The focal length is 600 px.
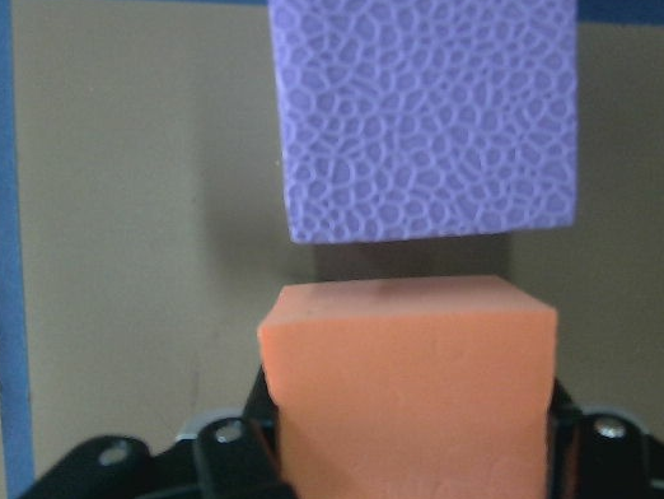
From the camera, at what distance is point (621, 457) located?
0.098m

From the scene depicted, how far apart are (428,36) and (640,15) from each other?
0.097 m

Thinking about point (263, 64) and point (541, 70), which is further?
point (263, 64)

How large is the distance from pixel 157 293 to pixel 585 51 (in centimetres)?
15.2

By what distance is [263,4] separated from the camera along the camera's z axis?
0.174 metres

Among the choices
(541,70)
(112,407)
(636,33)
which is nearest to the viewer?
(541,70)

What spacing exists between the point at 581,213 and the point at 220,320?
12.0 cm

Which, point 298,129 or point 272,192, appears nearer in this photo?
point 298,129

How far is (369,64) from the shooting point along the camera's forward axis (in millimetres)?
114

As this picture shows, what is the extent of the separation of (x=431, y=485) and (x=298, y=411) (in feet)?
0.107

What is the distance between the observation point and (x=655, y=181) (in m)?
0.181

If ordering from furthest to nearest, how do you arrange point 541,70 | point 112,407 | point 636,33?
point 112,407, point 636,33, point 541,70

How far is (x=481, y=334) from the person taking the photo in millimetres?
121

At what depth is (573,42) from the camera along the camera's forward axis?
11.2 cm

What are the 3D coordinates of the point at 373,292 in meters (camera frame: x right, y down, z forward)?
(0.011, 0.011, 0.151)

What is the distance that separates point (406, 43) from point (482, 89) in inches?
0.68

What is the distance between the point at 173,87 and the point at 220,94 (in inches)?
0.56

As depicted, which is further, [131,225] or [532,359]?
[131,225]

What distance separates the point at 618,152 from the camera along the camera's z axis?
179 mm

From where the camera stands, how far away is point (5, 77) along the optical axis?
0.181 m

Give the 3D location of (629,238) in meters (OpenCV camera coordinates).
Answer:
(0.094, -0.003, 0.185)

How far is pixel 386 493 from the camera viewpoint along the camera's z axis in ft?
0.422

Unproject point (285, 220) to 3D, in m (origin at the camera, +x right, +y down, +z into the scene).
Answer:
(-0.014, -0.009, 0.187)
